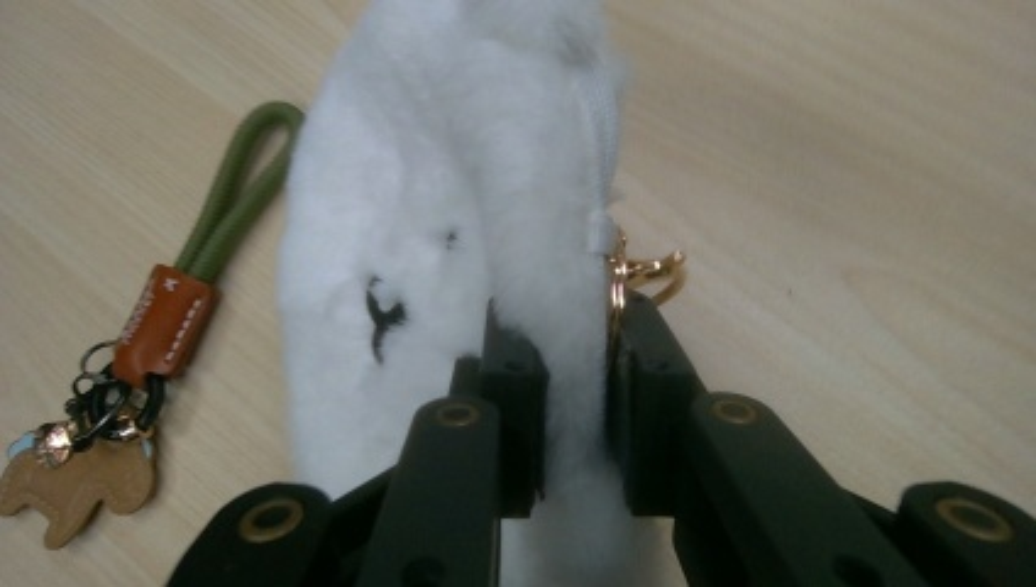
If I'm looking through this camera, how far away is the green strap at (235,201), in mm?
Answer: 186
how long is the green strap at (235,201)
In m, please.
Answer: 0.066
